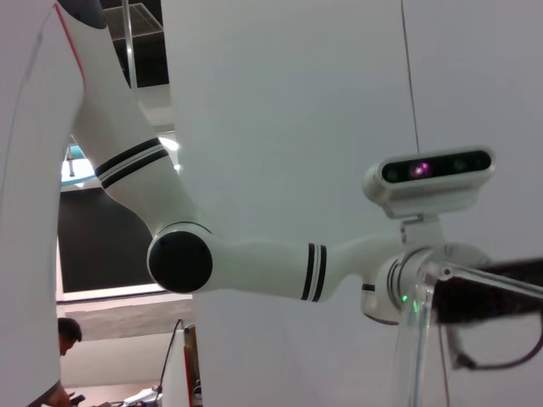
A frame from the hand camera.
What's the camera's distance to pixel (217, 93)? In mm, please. 832 mm
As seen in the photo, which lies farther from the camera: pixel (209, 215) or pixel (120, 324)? pixel (120, 324)
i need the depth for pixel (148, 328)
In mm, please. 4541 mm
